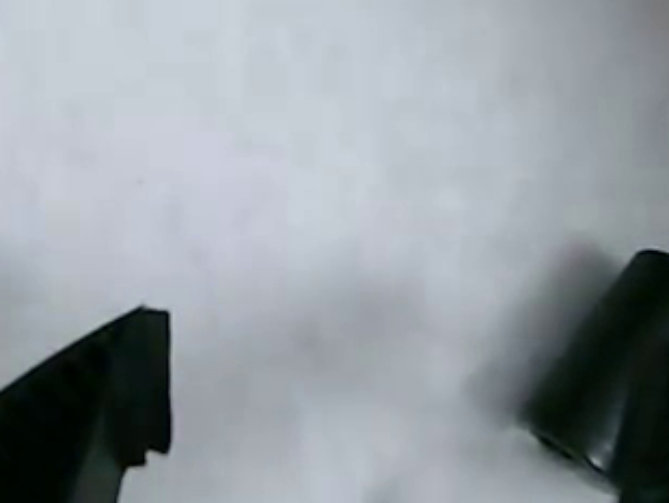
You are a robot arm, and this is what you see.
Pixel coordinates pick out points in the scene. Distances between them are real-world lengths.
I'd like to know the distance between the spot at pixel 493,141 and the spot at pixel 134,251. Just about 0.065 m.
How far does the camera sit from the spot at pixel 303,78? The depth is 0.175 m.
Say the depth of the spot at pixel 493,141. It's about 0.173 m away.
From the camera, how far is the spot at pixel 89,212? It's about 0.167 m away.
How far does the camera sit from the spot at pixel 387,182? Roughly 0.171 m.
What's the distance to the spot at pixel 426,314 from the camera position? I'd estimate 0.165 m.
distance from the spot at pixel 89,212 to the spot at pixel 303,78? ~0.045 m
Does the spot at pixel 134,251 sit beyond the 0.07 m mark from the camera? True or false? true
